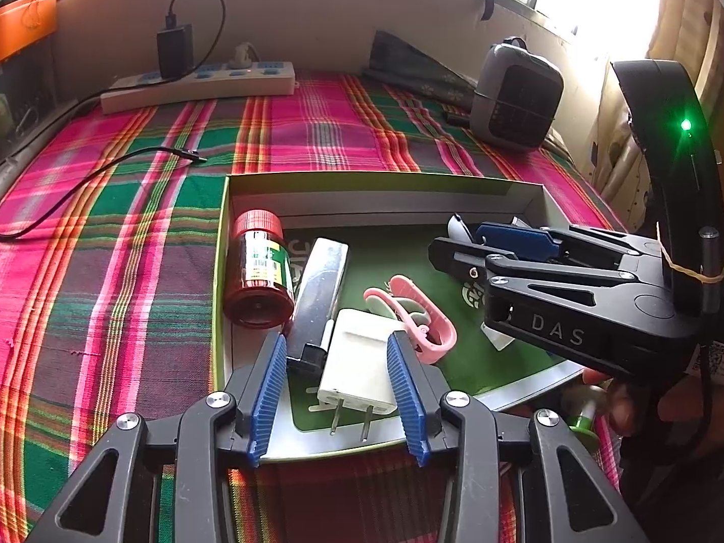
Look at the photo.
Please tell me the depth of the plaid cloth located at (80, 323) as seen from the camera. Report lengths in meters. 0.13 meters.
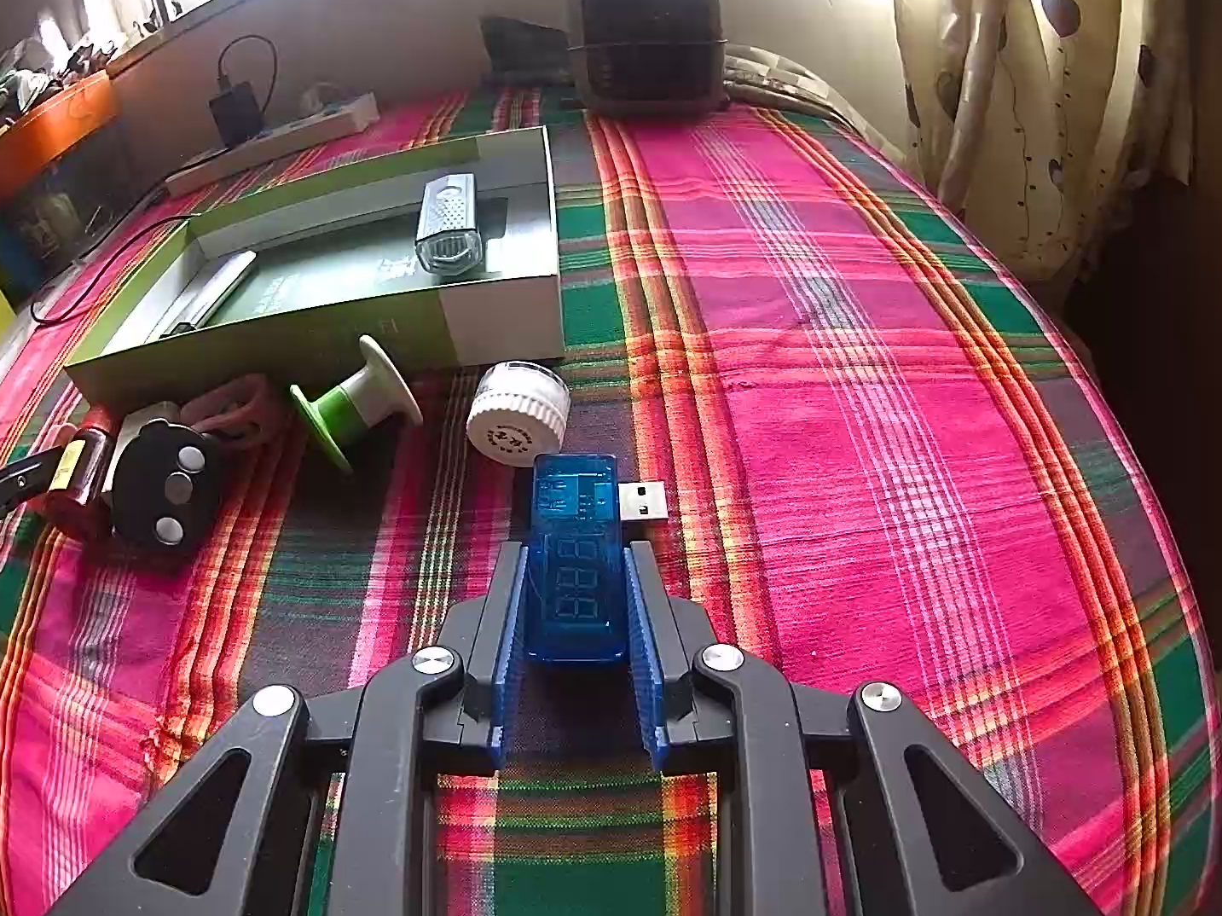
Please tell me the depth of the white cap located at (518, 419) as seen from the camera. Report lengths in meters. 0.14 meters.
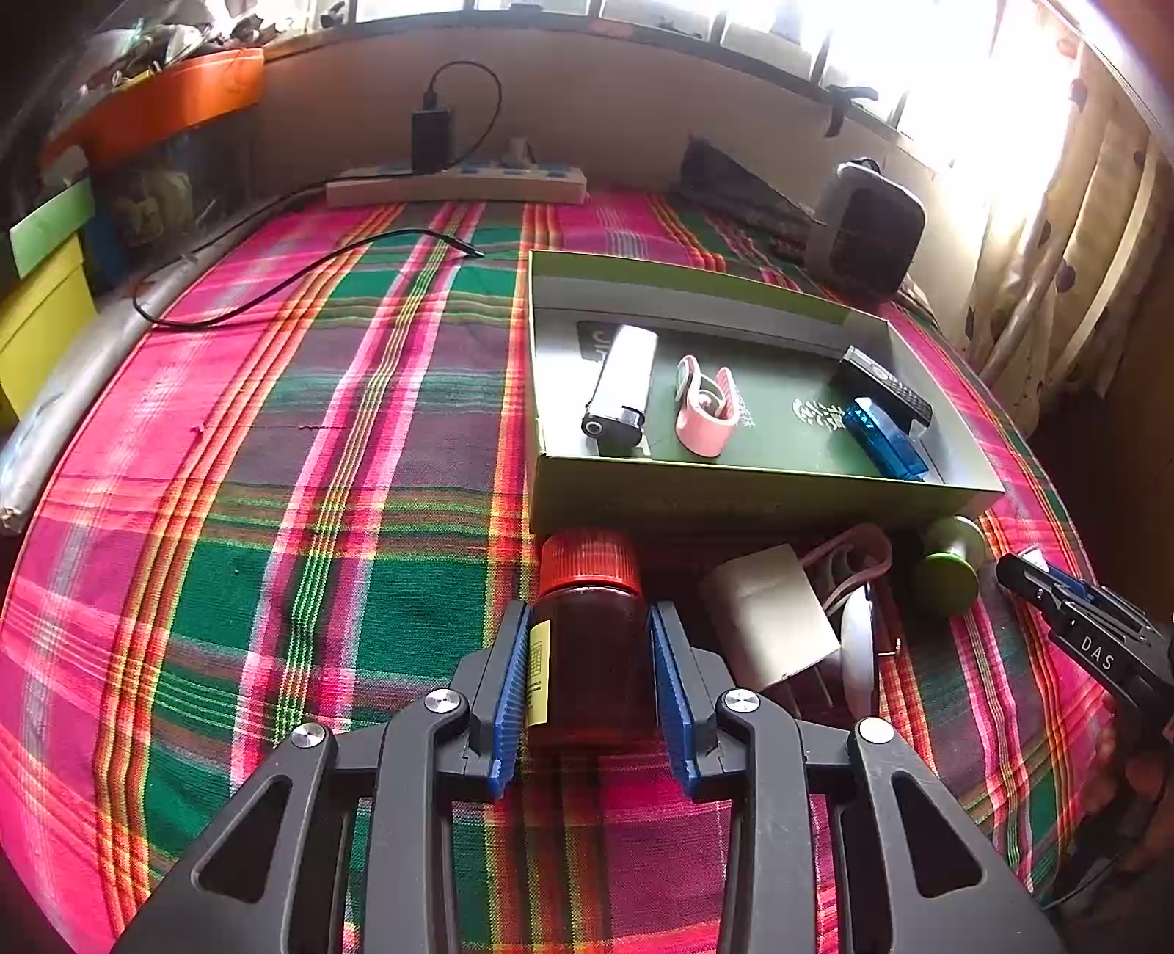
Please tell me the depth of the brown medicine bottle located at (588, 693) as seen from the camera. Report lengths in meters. 0.10 meters.
